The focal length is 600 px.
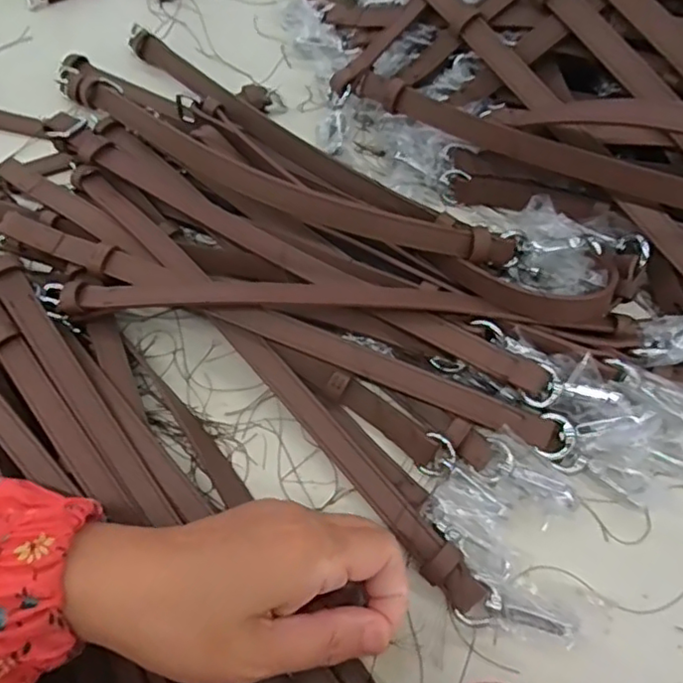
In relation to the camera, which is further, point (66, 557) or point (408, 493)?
point (408, 493)

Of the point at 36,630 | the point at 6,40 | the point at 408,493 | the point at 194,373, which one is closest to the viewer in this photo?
the point at 36,630

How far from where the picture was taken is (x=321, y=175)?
386 mm

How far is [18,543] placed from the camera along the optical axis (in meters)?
0.225

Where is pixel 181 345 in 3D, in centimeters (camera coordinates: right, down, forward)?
(-9.5, 0.3, 35.7)

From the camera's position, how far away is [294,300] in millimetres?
323

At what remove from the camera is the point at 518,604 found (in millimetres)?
279

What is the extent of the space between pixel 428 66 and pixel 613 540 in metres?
0.309

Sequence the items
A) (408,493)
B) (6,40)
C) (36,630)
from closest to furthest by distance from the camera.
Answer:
1. (36,630)
2. (408,493)
3. (6,40)

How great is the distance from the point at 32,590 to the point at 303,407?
15.0 centimetres

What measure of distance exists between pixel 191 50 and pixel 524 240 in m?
0.302

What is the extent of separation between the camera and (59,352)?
323 mm

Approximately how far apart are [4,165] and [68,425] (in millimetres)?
194

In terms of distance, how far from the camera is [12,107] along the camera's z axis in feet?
1.484

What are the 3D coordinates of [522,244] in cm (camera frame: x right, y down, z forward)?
(10.2, -5.4, 33.8)

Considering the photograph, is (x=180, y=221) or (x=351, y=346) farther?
(x=180, y=221)

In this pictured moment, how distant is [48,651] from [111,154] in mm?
278

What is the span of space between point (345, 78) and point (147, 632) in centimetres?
34.4

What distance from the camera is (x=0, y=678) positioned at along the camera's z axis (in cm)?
22.7

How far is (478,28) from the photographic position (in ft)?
1.210

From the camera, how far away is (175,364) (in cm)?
35.1

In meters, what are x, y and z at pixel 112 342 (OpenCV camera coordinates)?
(-0.131, 0.001, 0.344)

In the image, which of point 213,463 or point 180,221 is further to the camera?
point 180,221
